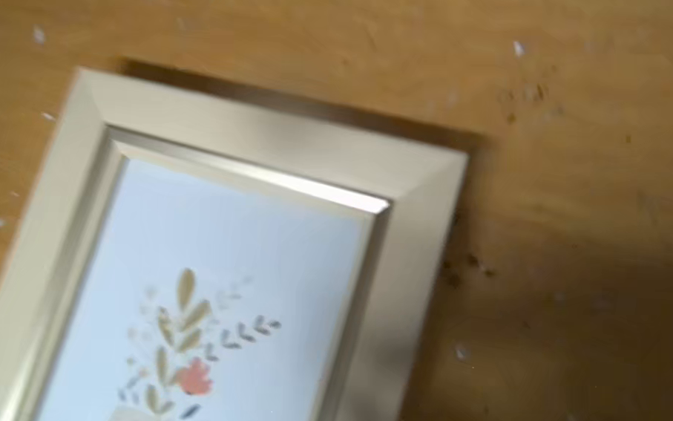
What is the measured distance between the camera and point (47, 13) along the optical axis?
21.9 centimetres

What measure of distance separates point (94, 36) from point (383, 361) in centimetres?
17.5

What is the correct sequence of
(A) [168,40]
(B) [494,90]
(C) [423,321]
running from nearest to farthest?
(C) [423,321] → (B) [494,90] → (A) [168,40]

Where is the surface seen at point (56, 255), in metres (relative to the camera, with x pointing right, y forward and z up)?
(-0.104, 0.174, -0.016)

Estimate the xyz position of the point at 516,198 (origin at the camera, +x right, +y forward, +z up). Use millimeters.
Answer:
(55, 163, 3)

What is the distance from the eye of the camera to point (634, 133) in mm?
163

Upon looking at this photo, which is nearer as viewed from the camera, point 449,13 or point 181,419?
point 181,419

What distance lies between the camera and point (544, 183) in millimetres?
163

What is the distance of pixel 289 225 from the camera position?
0.169 meters

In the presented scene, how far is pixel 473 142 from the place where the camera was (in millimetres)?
170

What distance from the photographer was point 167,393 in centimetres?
16.5

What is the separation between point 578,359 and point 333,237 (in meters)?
0.078

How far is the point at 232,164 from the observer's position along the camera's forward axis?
17.6cm

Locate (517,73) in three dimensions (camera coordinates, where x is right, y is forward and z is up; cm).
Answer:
(5.8, 17.3, 4.1)

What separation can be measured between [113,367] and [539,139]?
161 mm

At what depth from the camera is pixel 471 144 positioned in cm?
17.0

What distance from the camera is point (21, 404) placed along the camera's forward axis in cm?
16.8

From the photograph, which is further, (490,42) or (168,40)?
(168,40)

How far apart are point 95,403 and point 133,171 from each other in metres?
0.081

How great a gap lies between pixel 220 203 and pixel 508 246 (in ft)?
0.316

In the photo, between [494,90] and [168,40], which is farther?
[168,40]

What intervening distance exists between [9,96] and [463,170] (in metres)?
0.197

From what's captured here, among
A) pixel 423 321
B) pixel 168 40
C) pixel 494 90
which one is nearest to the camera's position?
pixel 423 321
